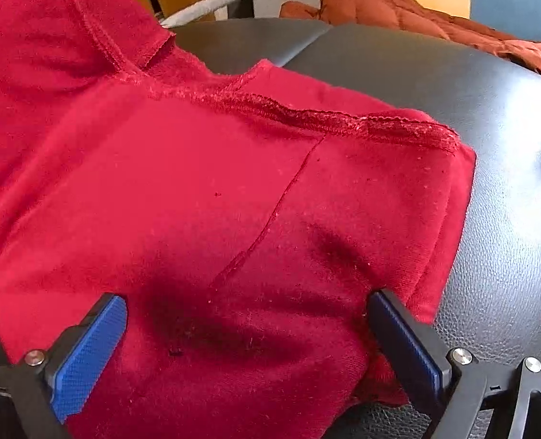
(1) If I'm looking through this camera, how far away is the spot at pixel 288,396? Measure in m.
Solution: approximately 0.090 meters
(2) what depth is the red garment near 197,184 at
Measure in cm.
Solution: approximately 14.3 centimeters
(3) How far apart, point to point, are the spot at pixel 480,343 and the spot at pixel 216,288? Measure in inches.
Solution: approximately 4.9 inches
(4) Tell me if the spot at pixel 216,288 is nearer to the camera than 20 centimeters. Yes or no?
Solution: yes
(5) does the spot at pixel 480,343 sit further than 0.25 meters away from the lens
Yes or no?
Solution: no
